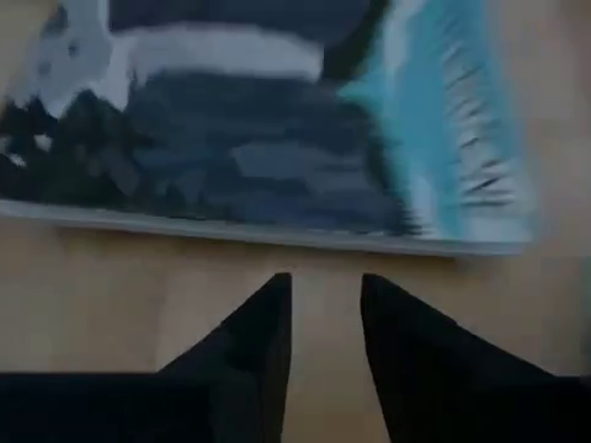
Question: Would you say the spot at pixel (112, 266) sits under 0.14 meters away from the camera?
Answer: no

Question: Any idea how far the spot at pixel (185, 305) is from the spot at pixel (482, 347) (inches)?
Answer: 5.5 inches

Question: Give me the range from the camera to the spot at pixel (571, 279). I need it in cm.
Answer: 19.5 centimeters

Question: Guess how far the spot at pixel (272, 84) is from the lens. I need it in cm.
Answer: 19.9 centimeters

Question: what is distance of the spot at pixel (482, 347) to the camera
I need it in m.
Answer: 0.067 meters

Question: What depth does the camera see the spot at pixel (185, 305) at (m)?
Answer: 0.181 meters

